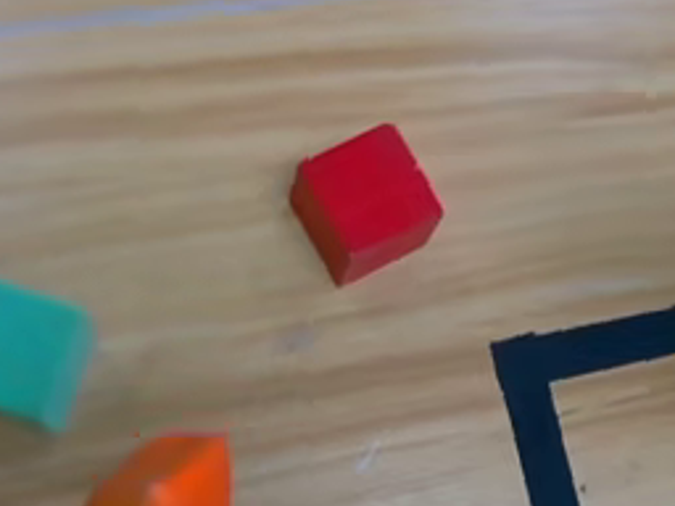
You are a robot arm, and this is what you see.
**Please tell me the depth of the spot at pixel 296,146 as seen from the camera. Answer in cm. Tell me briefly.**
I'd say 42.7 centimetres.

**Please tell me the depth of the spot at pixel 159,367 as seen from the camera. Answer in cm. Tell me briefly.**
I'd say 39.5 centimetres.

**Please tell me the depth of the spot at pixel 578,220 as seen from the camera. Answer in cm. Tell me briefly.**
I'd say 43.3 centimetres.

**Please tell me the depth of the spot at pixel 439,101 as seen from the camera. Answer in cm. Tell me briefly.**
I'd say 44.1 centimetres.

**Please tell me the depth of the spot at pixel 98,283 as seen from the camera. Answer in cm. Tell me briefly.**
I'd say 40.2 centimetres.

**Please tell me the depth of the spot at pixel 262,267 as seen from the camera. Answer in cm. Tell me briefly.**
I'd say 41.1 centimetres.

**How far is the spot at pixel 578,220 from the spot at pixel 439,101, in cm? Tell me briefly.**
Straight line: 7.6 centimetres.

